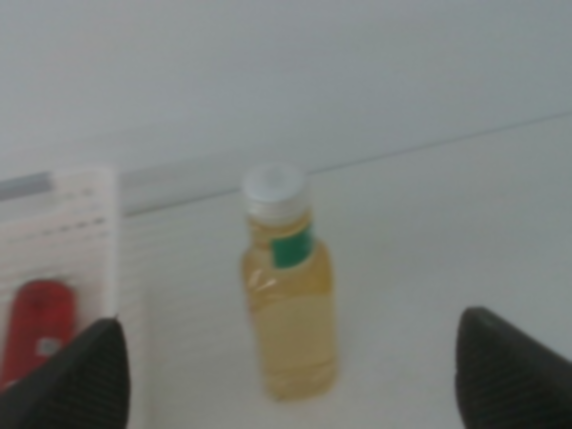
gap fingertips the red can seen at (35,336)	39.2 cm
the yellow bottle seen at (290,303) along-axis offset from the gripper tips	19.9 cm
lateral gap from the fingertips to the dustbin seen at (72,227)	left 18.3 cm
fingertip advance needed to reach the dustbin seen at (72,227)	34.5 cm
